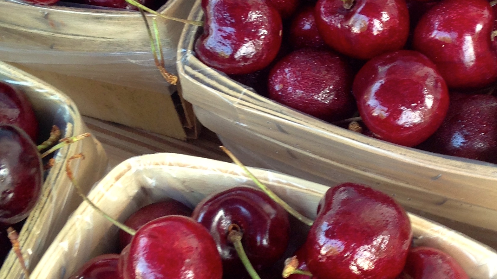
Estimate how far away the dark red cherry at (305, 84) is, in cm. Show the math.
Edges: (266, 83), (352, 83)
Real size ≈ 2.4 cm
Size in the image = 352 - 266 = 86 px
Focal length ≈ 990 px
Distance from the camera = focal length × real size / size in the image = 990 × 2.4 / 86 = 27.6 cm
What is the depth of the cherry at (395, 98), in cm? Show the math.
Edges: (354, 97), (449, 97)
Real size ≈ 2.6 cm
Size in the image = 449 - 354 = 95 px
Distance from the camera = focal length × real size / size in the image = 990 × 2.6 / 95 = 27.1 cm
